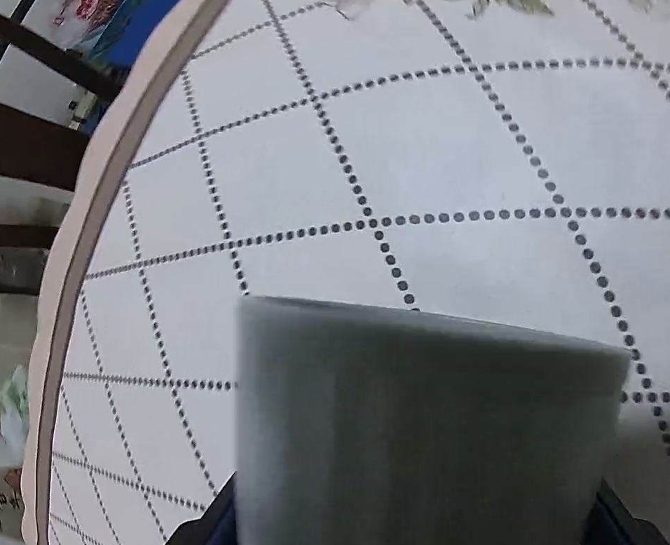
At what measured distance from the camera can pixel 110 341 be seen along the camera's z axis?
21.7 centimetres

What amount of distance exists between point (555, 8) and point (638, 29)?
33 millimetres

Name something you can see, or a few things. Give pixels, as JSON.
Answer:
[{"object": "grey ribbed cup", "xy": [419, 505]}]

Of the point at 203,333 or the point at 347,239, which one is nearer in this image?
the point at 347,239

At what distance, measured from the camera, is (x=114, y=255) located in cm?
22.3

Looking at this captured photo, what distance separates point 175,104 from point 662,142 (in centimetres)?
22.7

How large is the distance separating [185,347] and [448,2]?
0.187 m

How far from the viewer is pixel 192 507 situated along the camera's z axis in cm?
17.8

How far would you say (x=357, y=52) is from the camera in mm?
166

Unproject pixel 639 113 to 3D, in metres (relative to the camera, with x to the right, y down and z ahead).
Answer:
(0.098, -0.060, 0.113)

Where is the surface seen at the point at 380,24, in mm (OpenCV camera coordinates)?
(14, -108, 163)

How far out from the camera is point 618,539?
6.1cm

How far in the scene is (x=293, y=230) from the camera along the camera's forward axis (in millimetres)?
166

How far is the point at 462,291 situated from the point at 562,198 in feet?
0.148

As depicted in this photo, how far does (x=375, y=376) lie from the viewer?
2.14 inches

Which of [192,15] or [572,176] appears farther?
[192,15]

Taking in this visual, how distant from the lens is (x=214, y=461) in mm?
172

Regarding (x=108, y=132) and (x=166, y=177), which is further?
(x=108, y=132)
